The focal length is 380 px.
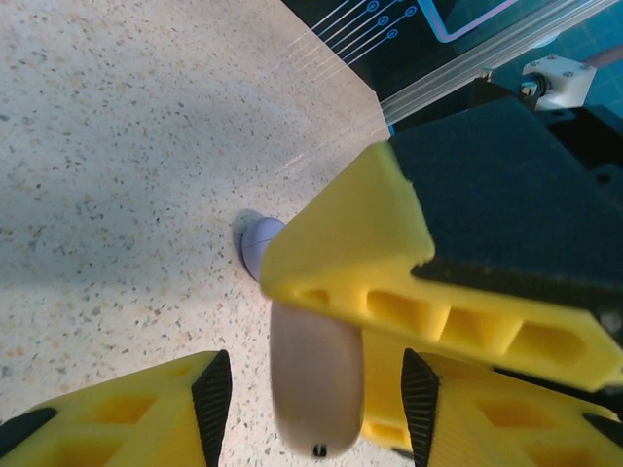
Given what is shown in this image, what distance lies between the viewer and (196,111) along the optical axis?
0.865 feet

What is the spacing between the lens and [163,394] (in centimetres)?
7.0

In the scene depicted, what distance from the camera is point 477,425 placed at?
0.193ft

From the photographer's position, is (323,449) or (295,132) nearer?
(323,449)

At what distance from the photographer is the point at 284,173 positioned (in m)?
0.333

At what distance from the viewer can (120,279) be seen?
173 millimetres

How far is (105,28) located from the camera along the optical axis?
0.727 feet

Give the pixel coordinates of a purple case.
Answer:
(259,243)

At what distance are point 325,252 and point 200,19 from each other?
1.031 ft

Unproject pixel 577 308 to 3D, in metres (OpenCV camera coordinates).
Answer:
(0.037, 0.011, 0.053)

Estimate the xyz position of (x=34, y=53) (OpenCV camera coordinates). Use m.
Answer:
(-0.132, -0.086, 0.179)

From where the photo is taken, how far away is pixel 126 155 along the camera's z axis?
0.201m

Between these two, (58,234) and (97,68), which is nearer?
(58,234)

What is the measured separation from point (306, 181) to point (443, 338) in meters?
0.303

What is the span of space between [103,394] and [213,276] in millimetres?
152

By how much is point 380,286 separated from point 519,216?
0.025 metres

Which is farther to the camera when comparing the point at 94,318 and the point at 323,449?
the point at 94,318

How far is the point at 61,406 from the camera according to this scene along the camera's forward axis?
67mm
